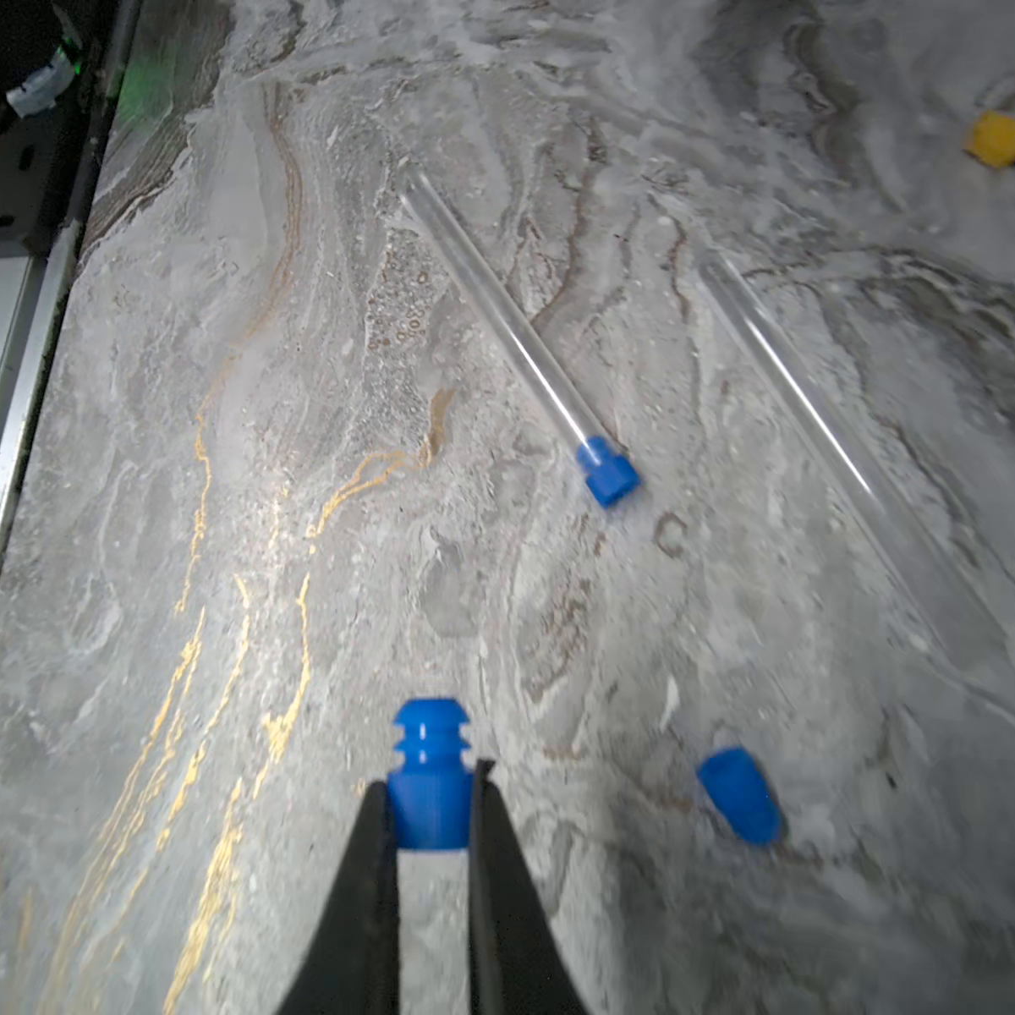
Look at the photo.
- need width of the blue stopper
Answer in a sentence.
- From the image, the width of the blue stopper is estimated at 1.3 centimetres.
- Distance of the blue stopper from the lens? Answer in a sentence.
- The camera sees the blue stopper at a depth of 9.2 centimetres.
